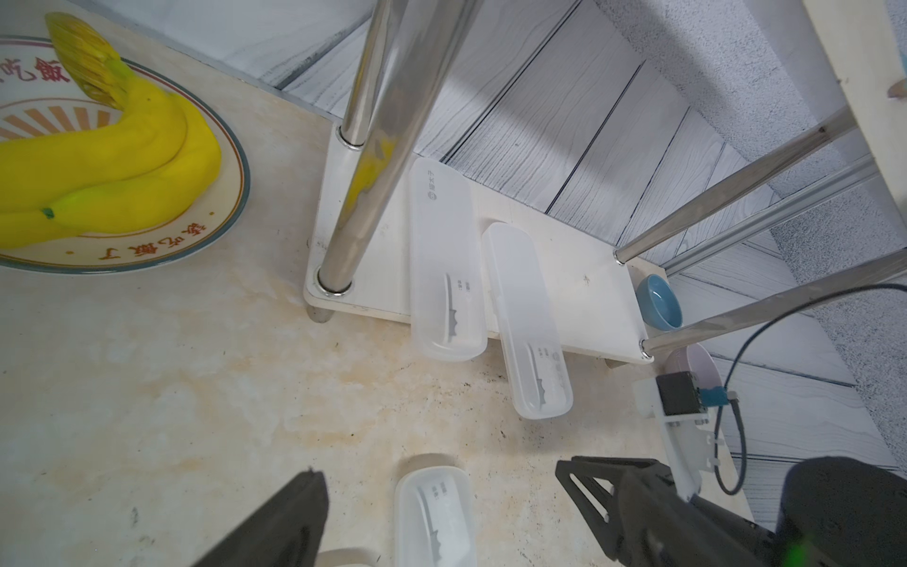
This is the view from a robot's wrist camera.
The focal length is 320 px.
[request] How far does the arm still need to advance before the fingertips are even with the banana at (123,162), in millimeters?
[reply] 165 mm
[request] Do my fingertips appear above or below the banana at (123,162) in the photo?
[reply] below
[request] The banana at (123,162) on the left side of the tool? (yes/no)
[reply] yes
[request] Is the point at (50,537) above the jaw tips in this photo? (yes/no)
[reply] no
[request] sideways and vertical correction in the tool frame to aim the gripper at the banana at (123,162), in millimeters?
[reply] 227 mm left and 70 mm up
